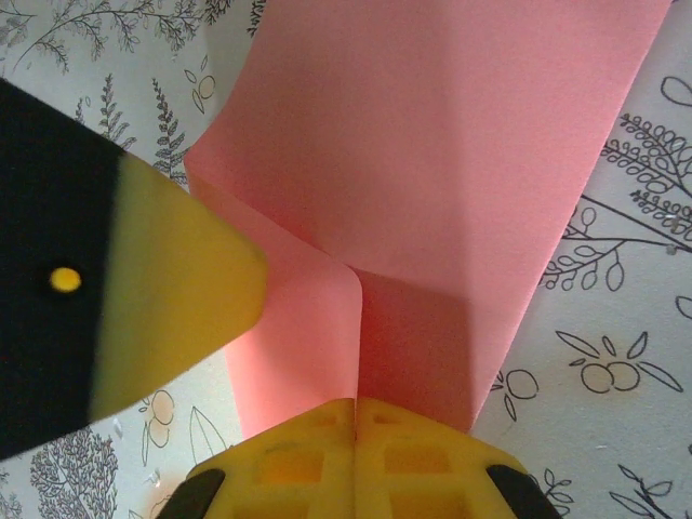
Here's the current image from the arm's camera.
**Question:** Find the distance between the spot at (664, 486) and the camera.
**Answer:** 6.9 cm

**Question:** How far apart are the spot at (664, 486) and the sheet near (433, 162) in real space, point to point?
**Answer:** 7.0 cm

**Question:** Please estimate how far the spot at (641, 316) lies from the spot at (345, 156).
**Answer:** 6.9 cm

**Question:** depth of the spot at (520, 347)
**Answer:** 8.1 cm

